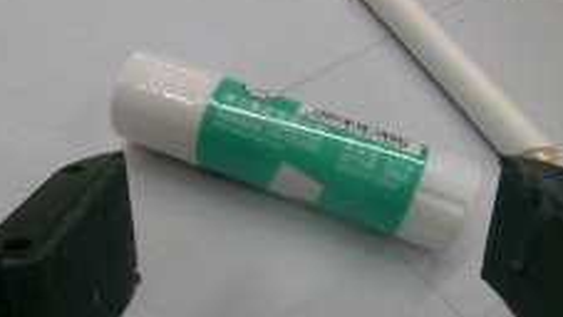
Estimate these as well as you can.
<question>How long is the green-and-white glue stick at 296,149 in actual size? No need to be exact.</question>
<answer>10 cm.</answer>
<question>Which of the green-and-white glue stick at 296,149 and the white paper-wrapped straw at 425,48 is at the front, depth-wise?</question>
<answer>The green-and-white glue stick.</answer>
